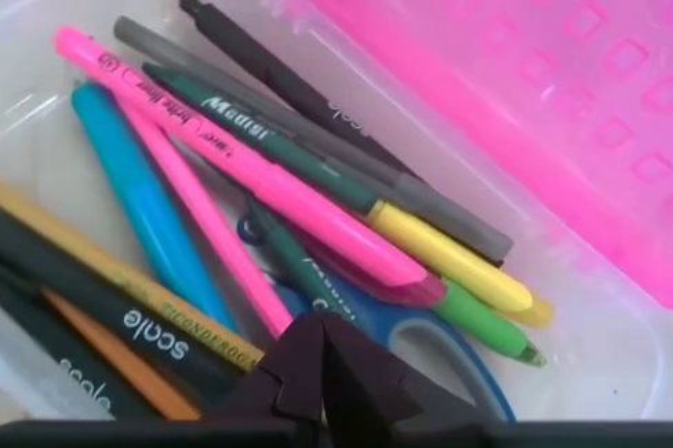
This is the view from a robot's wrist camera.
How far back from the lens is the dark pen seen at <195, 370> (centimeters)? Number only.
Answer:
11.9
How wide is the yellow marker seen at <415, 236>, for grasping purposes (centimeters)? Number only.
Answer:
1.0
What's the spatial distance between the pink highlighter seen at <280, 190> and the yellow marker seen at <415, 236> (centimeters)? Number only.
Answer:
4.4
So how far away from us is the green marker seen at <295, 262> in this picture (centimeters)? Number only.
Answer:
13.6
